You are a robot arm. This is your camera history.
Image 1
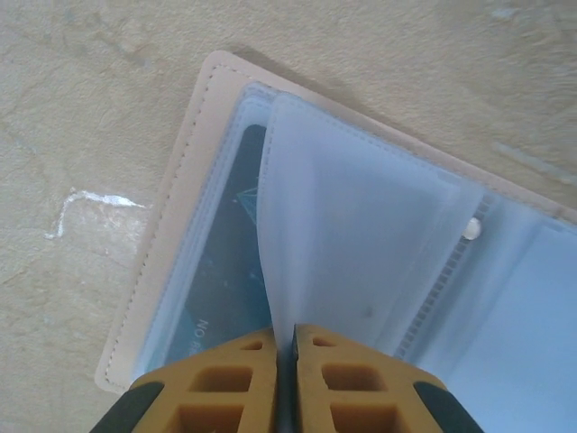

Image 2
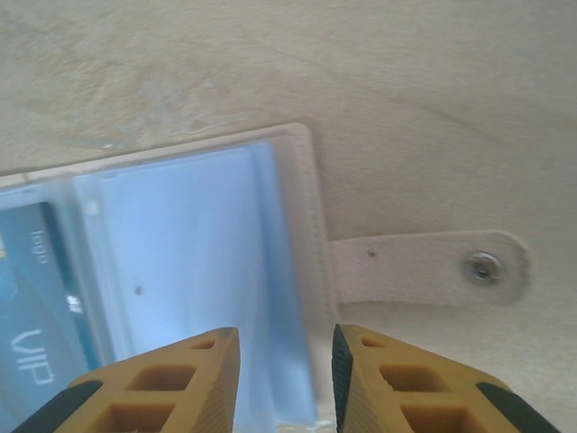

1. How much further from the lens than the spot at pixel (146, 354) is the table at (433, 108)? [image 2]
About 3.9 cm.
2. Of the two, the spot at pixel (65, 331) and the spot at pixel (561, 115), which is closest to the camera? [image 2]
The spot at pixel (561, 115), I think.
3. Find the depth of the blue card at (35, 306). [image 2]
I'd estimate 13.1 cm.
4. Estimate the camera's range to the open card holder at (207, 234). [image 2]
It's about 12.2 cm away.
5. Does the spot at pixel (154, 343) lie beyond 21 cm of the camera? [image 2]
No.
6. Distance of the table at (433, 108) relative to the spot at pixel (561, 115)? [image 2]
I'd say 3.9 cm.
